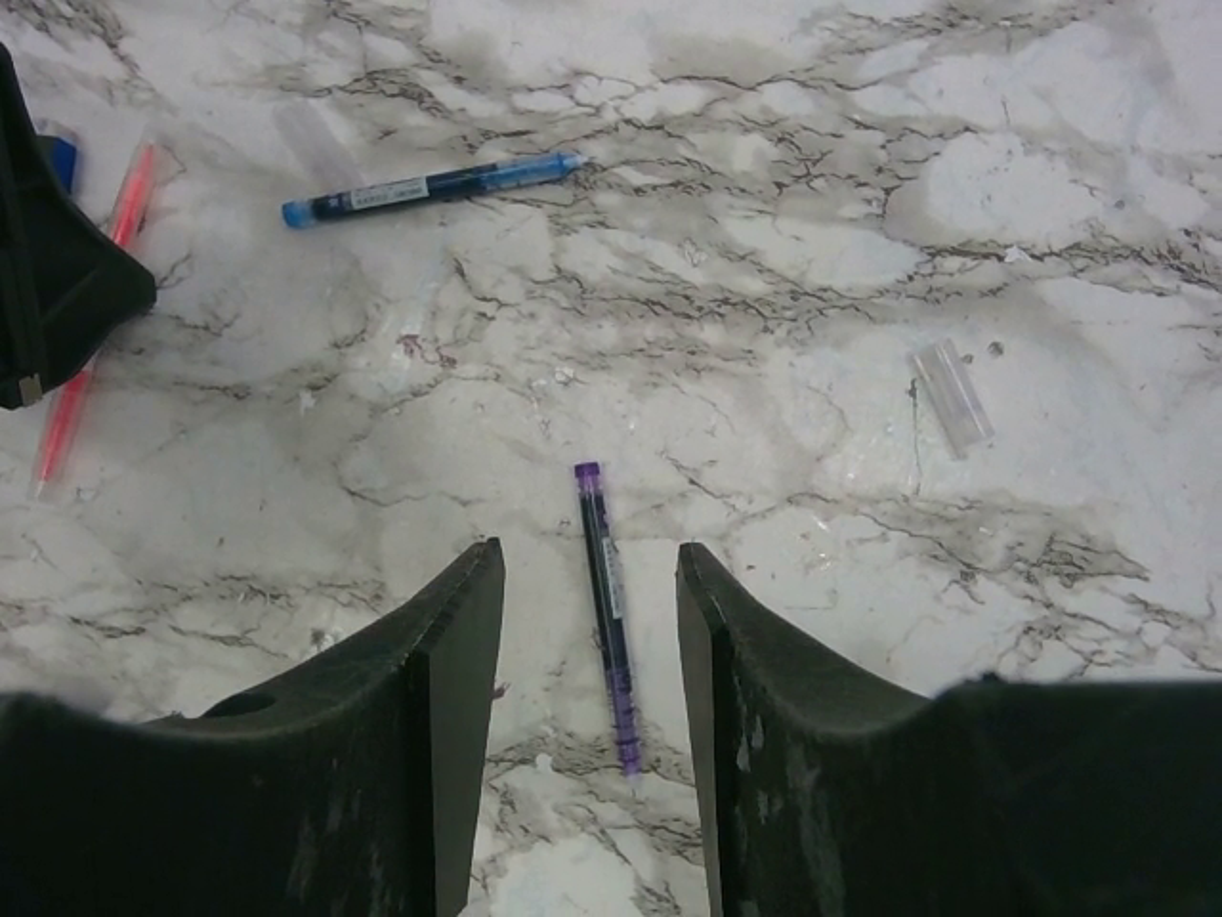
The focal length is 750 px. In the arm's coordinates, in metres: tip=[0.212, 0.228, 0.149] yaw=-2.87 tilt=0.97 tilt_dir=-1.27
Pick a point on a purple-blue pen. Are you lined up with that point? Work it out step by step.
Purple-blue pen: pixel (600, 549)
Spot straight below the gripper: (621, 552)
Gap right in the picture ~ -0.007 m
Gap up in the picture ~ 0.001 m
Picture right, in the arm's axes = (cos(yaw), sin(yaw)) = (cos(-2.87), sin(-2.87)) = (-0.963, -0.268)
Picture up, in the arm's axes = (-sin(yaw), cos(yaw)) = (0.268, -0.963)
Move = gap right * picture right + gap up * picture up = -0.007 * (-0.963, -0.268) + 0.001 * (0.268, -0.963) = (0.007, 0.001) m
New position = tip + move = (0.212, 0.228) + (0.007, 0.001) = (0.219, 0.229) m
Distance to move = sqrt(0.007**2 + 0.001**2) = 0.007 m
Lined up (within 0.02 m)? 0.007 < 0.02, so yes
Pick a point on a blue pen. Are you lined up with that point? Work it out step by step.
Blue pen: pixel (516, 172)
Spot straight below the gripper: (621, 552)
Gap right in the picture ~ -0.037 m
Gap up in the picture ~ 0.145 m
Picture right, in the arm's axes = (cos(yaw), sin(yaw)) = (cos(-2.87), sin(-2.87)) = (-0.963, -0.268)
Picture up, in the arm's axes = (-sin(yaw), cos(yaw)) = (0.268, -0.963)
Move = gap right * picture right + gap up * picture up = -0.037 * (-0.963, -0.268) + 0.145 * (0.268, -0.963) = (0.074, -0.130) m
New position = tip + move = (0.212, 0.228) + (0.074, -0.130) = (0.286, 0.098) m
Distance to move = sqrt(0.074**2 + (-0.130)**2) = 0.150 m
Lined up (within 0.02 m)? 0.150 >= 0.02, so no
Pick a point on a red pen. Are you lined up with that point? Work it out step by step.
Red pen: pixel (128, 211)
Spot straight below the gripper: (621, 552)
Gap right in the picture ~ -0.196 m
Gap up in the picture ~ 0.139 m
Picture right, in the arm's axes = (cos(yaw), sin(yaw)) = (cos(-2.87), sin(-2.87)) = (-0.963, -0.268)
Picture up, in the arm's axes = (-sin(yaw), cos(yaw)) = (0.268, -0.963)
Move = gap right * picture right + gap up * picture up = -0.196 * (-0.963, -0.268) + 0.139 * (0.268, -0.963) = (0.226, -0.081) m
New position = tip + move = (0.212, 0.228) + (0.226, -0.081) = (0.438, 0.147) m
Distance to move = sqrt(0.226**2 + (-0.081)**2) = 0.240 m
Lined up (within 0.02 m)? 0.240 >= 0.02, so no
